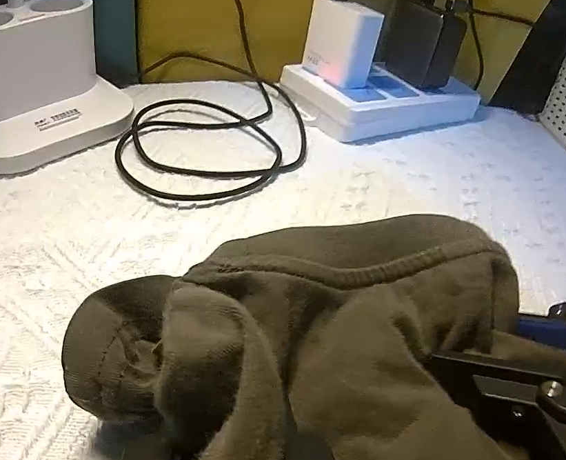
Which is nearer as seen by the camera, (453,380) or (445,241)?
(453,380)

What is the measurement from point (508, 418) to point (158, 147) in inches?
8.18

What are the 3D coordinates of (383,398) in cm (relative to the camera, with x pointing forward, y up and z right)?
(11.6, -4.8, 3.1)

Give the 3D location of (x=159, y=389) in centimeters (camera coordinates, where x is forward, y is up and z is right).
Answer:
(8.7, -3.5, -2.7)

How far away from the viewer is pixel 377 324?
0.130 meters

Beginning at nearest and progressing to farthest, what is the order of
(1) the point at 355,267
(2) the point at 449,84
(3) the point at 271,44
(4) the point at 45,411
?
(4) the point at 45,411
(1) the point at 355,267
(3) the point at 271,44
(2) the point at 449,84

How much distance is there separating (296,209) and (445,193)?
0.357 ft

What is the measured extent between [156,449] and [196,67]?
0.278m

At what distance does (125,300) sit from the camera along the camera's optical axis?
0.359 feet

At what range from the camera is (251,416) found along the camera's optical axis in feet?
0.280

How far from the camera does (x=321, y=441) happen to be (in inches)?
3.61

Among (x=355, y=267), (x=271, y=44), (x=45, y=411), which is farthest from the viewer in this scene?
(x=271, y=44)

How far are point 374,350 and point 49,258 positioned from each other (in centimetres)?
13.0

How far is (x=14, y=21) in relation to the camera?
0.591 feet

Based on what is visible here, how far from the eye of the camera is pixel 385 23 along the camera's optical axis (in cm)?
31.2

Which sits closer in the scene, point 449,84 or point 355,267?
point 355,267

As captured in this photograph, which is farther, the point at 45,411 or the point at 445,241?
the point at 445,241

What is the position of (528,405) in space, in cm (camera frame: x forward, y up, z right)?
(10.7, -5.0, 7.8)

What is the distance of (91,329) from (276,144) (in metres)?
0.164

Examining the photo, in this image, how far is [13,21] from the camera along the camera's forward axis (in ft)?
0.593

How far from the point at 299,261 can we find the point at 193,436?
67 mm

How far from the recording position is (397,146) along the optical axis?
287 mm

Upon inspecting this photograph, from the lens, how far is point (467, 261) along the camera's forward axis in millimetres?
146
